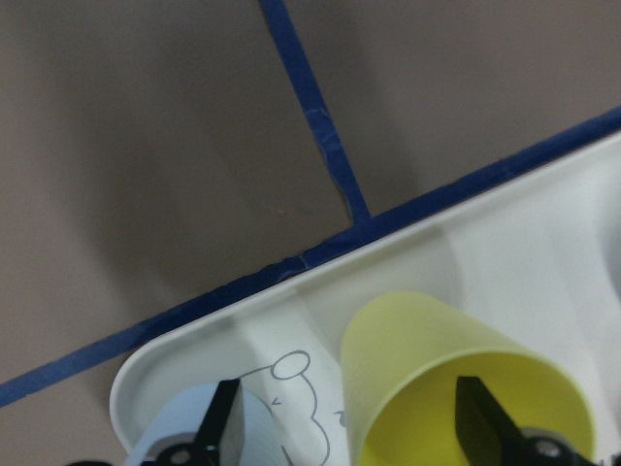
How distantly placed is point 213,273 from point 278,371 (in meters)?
0.055

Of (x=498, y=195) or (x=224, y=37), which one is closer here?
(x=224, y=37)

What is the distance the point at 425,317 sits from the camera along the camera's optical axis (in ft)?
0.578

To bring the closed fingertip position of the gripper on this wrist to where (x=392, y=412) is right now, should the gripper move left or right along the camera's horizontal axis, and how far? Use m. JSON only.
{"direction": "right", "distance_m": 0.022}

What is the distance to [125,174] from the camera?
188 millimetres

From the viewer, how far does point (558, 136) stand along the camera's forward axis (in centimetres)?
20.7

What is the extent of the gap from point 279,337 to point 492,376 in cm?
9.1

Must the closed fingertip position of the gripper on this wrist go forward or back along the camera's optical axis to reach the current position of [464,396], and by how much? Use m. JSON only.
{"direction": "back", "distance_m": 0.019}

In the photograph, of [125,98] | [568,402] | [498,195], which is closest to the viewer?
[568,402]

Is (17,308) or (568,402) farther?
(17,308)

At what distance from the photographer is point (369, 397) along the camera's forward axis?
14.3cm

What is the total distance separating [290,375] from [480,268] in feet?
0.334

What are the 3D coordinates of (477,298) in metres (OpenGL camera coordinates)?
(0.078, -0.030, -0.213)

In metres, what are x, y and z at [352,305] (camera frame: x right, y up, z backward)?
(0.018, -0.032, -0.207)

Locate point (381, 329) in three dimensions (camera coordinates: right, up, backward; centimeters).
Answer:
(2.7, -3.8, -17.8)

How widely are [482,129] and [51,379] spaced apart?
0.222m

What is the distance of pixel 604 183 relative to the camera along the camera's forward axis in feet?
0.688

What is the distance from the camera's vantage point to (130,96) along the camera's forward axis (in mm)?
183

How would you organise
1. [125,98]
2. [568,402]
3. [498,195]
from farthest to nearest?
[498,195] → [125,98] → [568,402]

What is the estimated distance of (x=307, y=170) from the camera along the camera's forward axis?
0.644 ft

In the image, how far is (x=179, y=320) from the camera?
0.662 feet

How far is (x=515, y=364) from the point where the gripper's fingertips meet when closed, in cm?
6.4

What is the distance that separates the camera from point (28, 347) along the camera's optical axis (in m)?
0.195

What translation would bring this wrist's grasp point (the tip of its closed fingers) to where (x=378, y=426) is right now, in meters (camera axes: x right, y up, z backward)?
(0.015, -0.022, -0.027)

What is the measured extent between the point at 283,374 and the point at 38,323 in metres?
0.109

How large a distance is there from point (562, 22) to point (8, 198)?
9.79 inches
